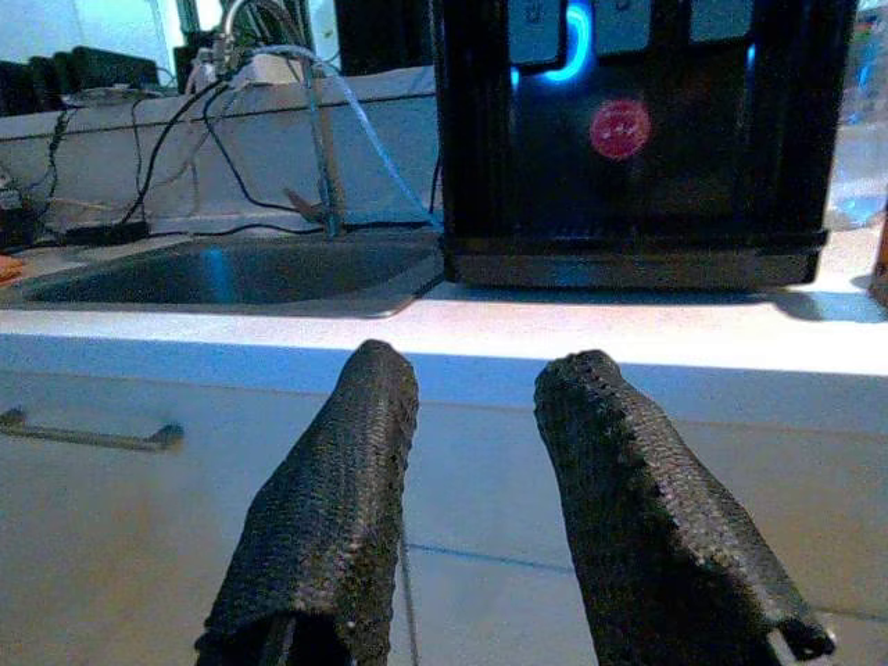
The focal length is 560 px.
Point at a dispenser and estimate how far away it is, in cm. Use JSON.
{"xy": [640, 140], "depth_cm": 42.7}
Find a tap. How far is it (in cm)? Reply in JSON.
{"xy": [312, 111], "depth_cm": 80.2}
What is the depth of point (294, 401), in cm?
38.2
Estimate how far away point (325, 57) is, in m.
0.898
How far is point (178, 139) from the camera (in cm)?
90.3
